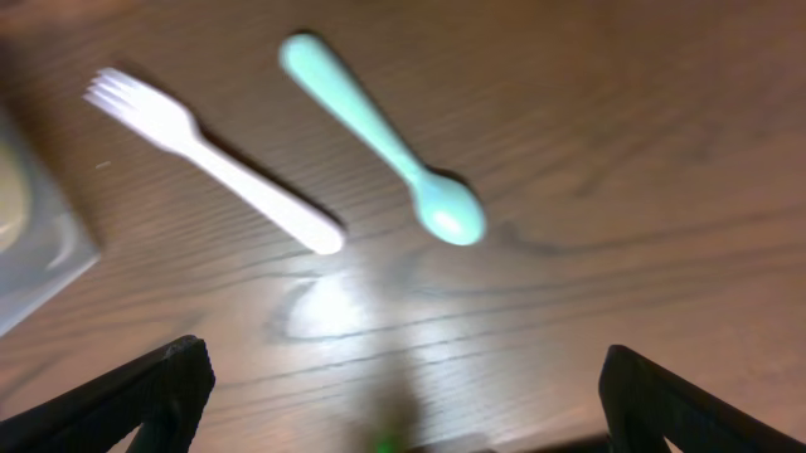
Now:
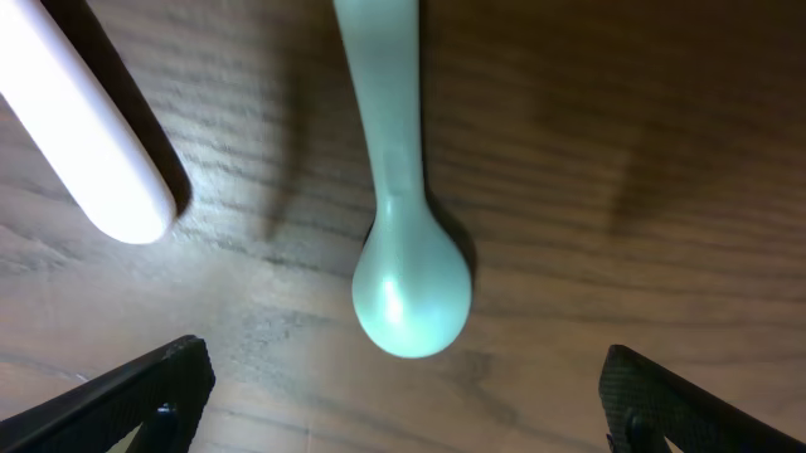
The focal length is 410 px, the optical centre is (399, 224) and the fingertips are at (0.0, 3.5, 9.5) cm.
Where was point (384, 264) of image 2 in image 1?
[428, 206]
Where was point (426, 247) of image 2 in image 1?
[438, 187]
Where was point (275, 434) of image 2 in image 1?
[444, 324]
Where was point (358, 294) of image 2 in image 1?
[427, 224]
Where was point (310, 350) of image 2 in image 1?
[430, 267]
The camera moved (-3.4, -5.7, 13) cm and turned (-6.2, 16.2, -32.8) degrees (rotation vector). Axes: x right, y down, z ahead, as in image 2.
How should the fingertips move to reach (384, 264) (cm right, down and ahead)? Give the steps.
In image 1: (428, 206)
Lens distortion: small
Without the rotation = (428, 206) rotated by (6.2, -16.2, 32.8) degrees = (335, 149)
Shift in y = 149 - 264 = -115 px
Pixels from centre = 149 - 224 = -75 px
Depth = (focal length * move down - pixels from centre * move ahead) / shift = (410 * (-5.7) - (-75) * 13) / (-115) = (-2337 - (-975)) / (-115) = -1362 / (-115) = 11.8 cm
Right of the camera = (x - centre x) * depth / focal length = (384 - 399) * 11.8 / 410 = -0.4 cm
Down from the camera = (y - centre y) * depth / focal length = (264 - 224) * 11.8 / 410 = 1.2 cm
From the fingertips = (right, down, depth) - fingertips = (-0.4, 1.2, 11.8) - (0.0, 3.5, 9.5) = (-0.4, -2.3, 2.3) cm
Between the fingers? no
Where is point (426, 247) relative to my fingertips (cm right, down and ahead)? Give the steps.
In image 1: (438, 187)
Lens distortion: small
Without the rotation = (438, 187) rotated by (6.2, -16.2, 32.8) degrees = (354, 138)
Shift in y = 138 - 247 = -109 px
Pixels from centre = 138 - 224 = -86 px
Depth = (focal length * move down - pixels from centre * move ahead) / shift = (410 * (-5.7) - (-86) * 13) / (-109) = (-2337 - (-1118)) / (-109) = -1219 / (-109) = 11.2 cm
Right of the camera = (x - centre x) * depth / focal length = (426 - 399) * 11.2 / 410 = 0.7 cm
Down from the camera = (y - centre y) * depth / focal length = (247 - 224) * 11.2 / 410 = 0.6 cm
From the fingertips = (right, down, depth) - fingertips = (0.7, 0.6, 11.2) - (0.0, 3.5, 9.5) = (0.7, -2.9, 1.7) cm
Between the fingers? no
